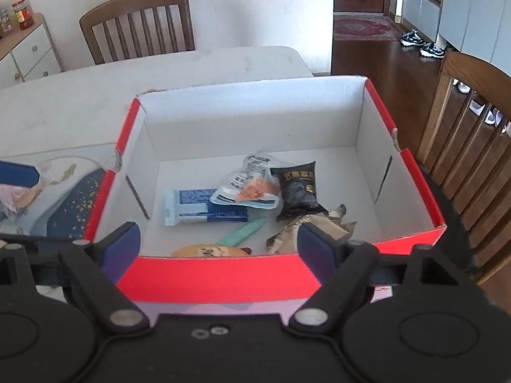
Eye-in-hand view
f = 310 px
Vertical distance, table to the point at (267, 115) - 63 mm
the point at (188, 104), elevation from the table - 89 mm
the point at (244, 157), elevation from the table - 0 mm
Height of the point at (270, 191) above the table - 20 mm
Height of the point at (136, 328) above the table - 238 mm
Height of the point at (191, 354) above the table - 240 mm
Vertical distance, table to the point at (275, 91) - 96 mm
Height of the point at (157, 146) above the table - 31 mm
